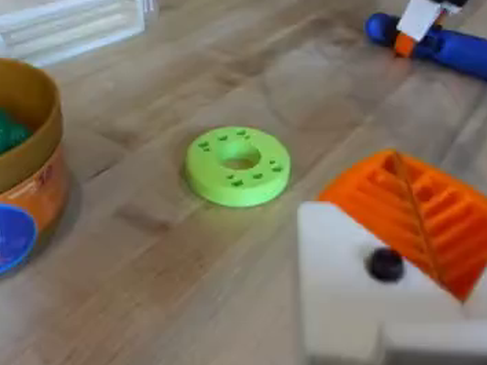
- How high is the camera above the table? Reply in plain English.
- The camera is at 11.1 inches.
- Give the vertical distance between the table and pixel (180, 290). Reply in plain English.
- Its height is 0.0 inches.
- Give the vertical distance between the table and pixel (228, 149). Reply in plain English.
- Its height is 0.6 inches.
